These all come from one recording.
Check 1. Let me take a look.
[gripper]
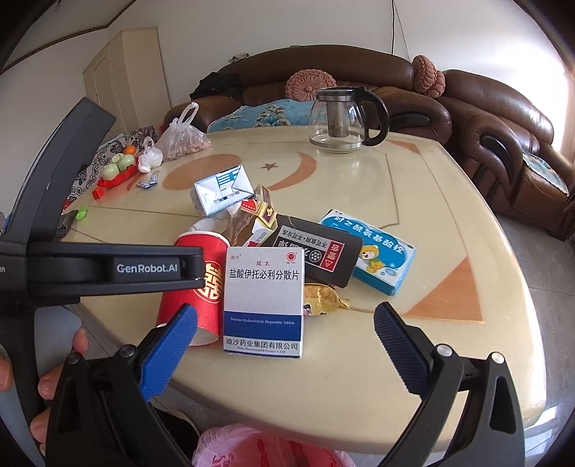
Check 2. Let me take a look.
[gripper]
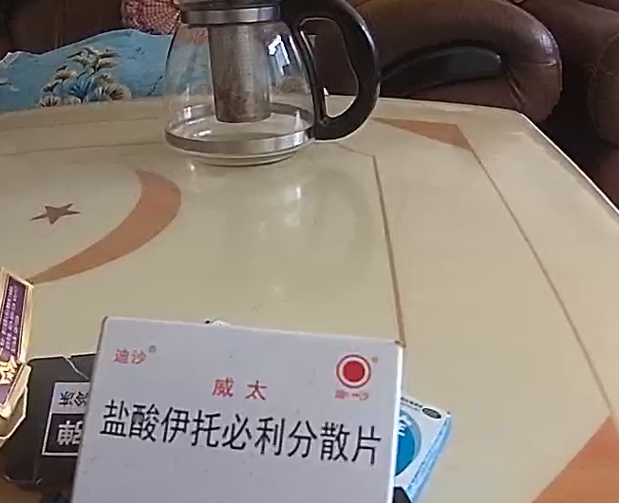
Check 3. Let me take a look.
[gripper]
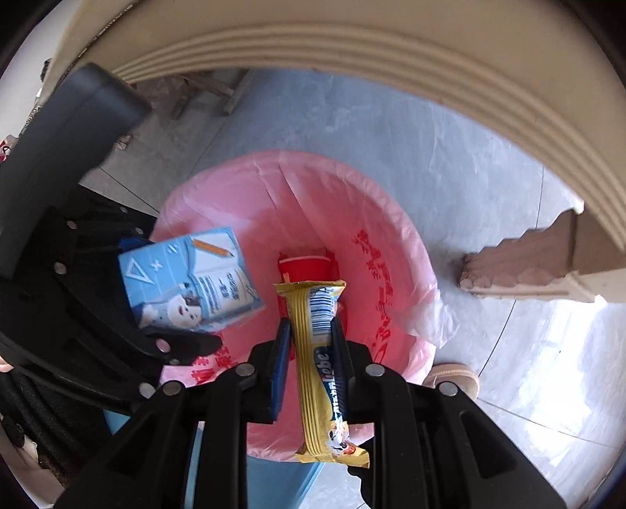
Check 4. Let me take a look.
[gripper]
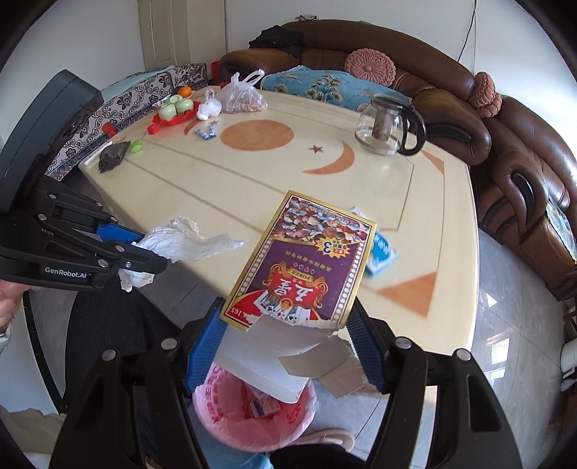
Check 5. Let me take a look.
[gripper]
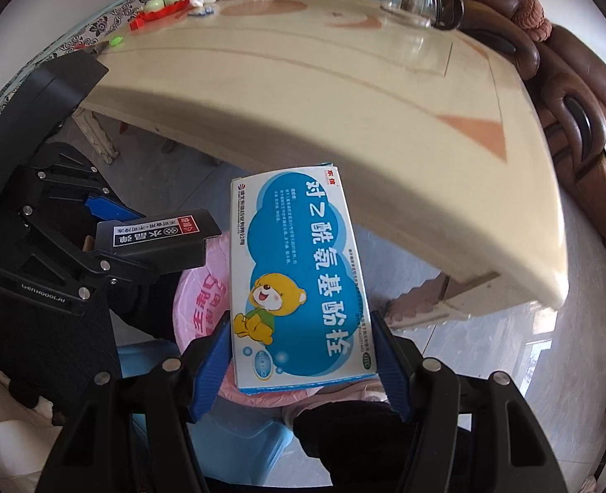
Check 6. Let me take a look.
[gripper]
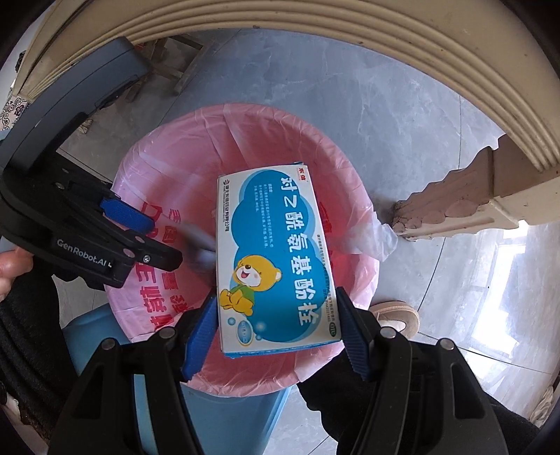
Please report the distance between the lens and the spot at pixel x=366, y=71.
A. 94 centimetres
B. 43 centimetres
B. 43 centimetres
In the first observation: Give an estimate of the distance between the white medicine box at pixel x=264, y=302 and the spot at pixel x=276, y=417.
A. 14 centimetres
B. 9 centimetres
B. 9 centimetres
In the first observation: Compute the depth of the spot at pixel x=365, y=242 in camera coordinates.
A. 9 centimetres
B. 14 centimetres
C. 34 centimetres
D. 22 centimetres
D. 22 centimetres
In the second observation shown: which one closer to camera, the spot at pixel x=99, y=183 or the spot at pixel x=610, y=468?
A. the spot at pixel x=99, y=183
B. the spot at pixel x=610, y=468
B. the spot at pixel x=610, y=468
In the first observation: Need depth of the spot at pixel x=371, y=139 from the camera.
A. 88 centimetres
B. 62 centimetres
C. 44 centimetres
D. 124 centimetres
C. 44 centimetres
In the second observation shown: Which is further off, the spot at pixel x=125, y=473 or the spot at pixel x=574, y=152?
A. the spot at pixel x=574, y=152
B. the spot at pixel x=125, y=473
A. the spot at pixel x=574, y=152
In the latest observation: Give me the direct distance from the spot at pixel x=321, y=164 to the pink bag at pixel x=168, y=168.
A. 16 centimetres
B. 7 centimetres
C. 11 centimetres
A. 16 centimetres
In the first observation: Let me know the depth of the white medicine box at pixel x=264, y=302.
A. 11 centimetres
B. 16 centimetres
B. 16 centimetres
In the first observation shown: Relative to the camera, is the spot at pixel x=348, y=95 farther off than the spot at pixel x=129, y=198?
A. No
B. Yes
A. No
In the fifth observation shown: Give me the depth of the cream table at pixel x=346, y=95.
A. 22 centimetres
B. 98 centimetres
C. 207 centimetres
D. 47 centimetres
A. 22 centimetres
